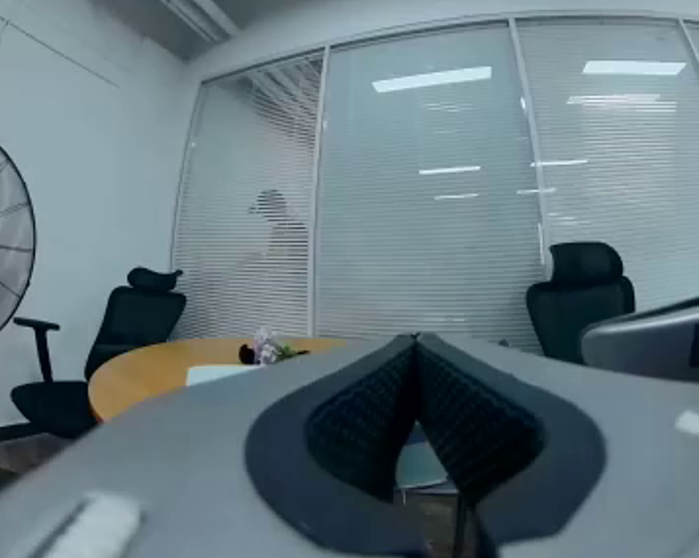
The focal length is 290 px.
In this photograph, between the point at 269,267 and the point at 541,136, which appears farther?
the point at 269,267

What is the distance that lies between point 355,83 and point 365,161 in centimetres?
49.3

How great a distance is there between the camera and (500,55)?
1060 millimetres

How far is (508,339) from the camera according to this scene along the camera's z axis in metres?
1.177

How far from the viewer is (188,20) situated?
154.1cm

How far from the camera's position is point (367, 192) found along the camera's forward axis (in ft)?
4.578

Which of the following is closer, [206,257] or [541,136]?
[541,136]

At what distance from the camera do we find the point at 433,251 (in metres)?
1.284

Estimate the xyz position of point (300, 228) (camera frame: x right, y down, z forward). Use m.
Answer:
(-0.259, -0.257, 1.543)

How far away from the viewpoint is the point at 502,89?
3.547 feet

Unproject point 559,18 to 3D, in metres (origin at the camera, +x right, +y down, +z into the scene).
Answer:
(1.080, -1.337, 0.879)

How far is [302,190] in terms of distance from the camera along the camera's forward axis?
1537 millimetres

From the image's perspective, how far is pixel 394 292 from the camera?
4.489ft

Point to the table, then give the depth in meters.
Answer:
[171, 371], 0.947 meters

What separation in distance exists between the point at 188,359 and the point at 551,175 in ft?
5.386

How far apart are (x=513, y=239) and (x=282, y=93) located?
1.591 m

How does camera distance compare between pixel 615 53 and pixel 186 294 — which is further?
pixel 186 294

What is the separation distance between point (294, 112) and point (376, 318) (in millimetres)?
1243
